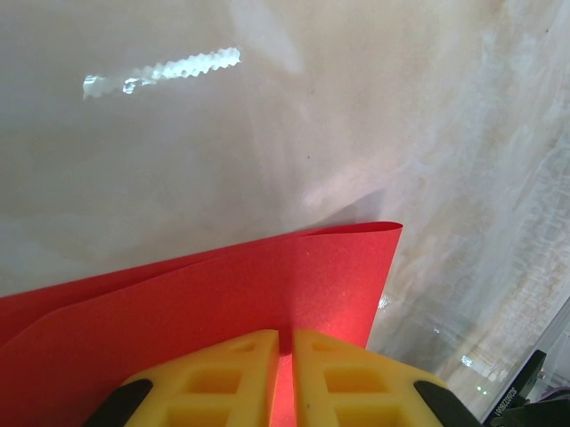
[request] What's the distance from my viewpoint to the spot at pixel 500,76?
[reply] Looks like 12.3 centimetres.
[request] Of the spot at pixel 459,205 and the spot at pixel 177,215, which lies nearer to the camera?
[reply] It's the spot at pixel 177,215.
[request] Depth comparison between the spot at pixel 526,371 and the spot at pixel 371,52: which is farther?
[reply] It's the spot at pixel 526,371.
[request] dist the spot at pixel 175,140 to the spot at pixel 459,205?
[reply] Around 11.9 centimetres.
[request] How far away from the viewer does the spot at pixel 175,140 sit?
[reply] Estimated at 5.9 centimetres.
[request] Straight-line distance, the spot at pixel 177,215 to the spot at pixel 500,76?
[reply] 12.4 centimetres or so.
